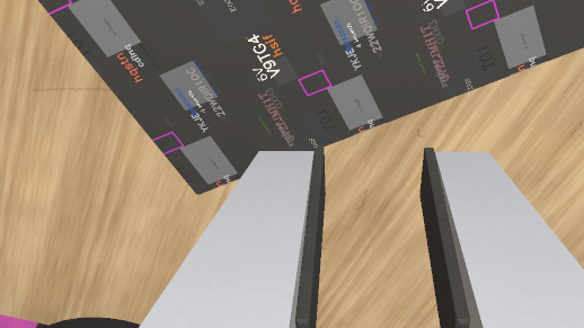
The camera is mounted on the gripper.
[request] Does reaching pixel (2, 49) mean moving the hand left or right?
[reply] Pretty sure it's left.
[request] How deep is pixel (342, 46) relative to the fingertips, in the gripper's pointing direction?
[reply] Roughly 104 millimeters.
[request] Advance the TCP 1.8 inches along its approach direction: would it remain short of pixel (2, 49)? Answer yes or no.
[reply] yes
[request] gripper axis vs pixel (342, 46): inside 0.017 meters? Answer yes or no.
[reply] no
